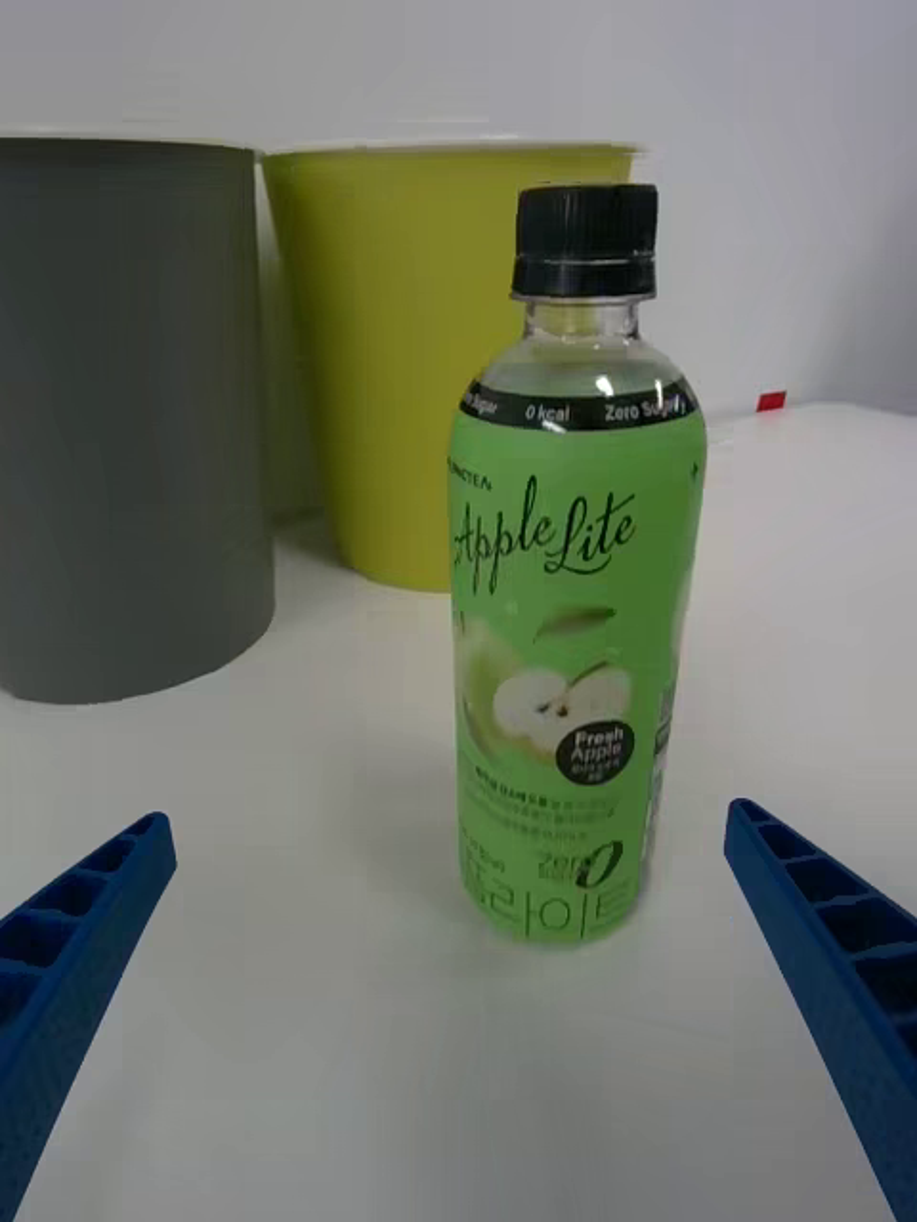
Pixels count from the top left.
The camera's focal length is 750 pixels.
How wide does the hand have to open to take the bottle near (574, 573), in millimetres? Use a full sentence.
Side to side, the width of the bottle near (574, 573) is about 58 millimetres.
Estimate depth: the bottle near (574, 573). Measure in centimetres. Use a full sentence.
Relative to the camera, the bottle near (574, 573) sits at a depth of 16.7 centimetres.
